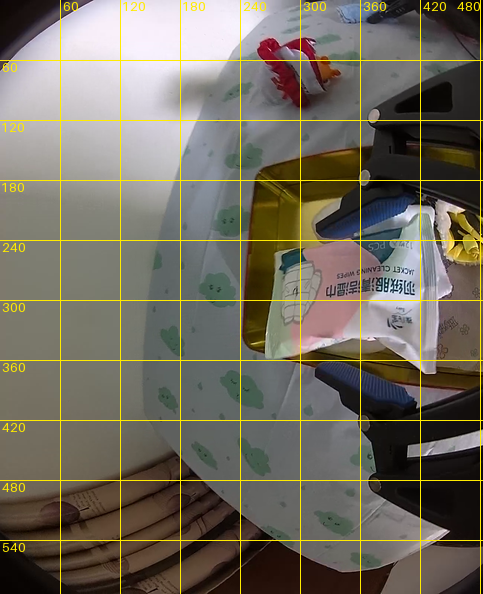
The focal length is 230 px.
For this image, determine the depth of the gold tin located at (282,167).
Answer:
18.8 centimeters
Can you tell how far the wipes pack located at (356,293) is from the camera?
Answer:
11.9 centimeters
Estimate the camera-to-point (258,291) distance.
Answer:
21.8 centimeters
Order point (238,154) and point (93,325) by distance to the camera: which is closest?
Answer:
point (238,154)
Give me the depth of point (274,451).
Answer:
24.3 centimeters
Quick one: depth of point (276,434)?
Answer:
24.2 centimeters
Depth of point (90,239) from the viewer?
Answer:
28.0 centimeters
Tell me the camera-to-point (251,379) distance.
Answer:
26.5 centimeters
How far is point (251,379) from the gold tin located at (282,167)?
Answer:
23.6 centimeters
